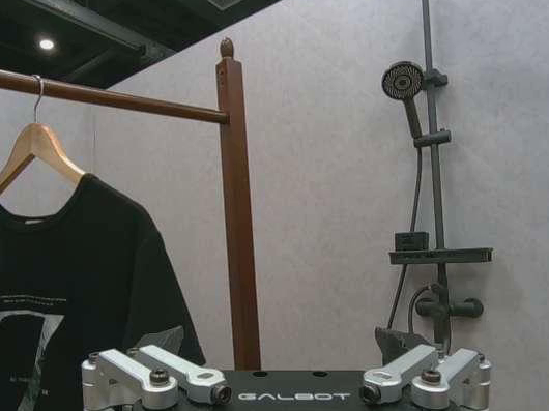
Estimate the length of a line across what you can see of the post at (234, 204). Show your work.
Real size ≈ 4.9 cm
Opposite edges: (224, 205), (250, 203)
Size in the image = sqrt((250 - 224)^2 + (205 - 203)^2) = 26 px
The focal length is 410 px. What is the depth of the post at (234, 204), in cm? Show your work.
Depth = focal length * real size / size in the image = 410 * 4.9 / 26 = 77.3 cm
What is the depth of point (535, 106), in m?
1.14
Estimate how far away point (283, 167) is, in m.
1.66
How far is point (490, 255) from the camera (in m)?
1.15
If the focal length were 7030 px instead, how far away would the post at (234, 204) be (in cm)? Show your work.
Depth = focal length * real size / size in the image = 7030 * 4.9 / 26 = 1324.9 cm
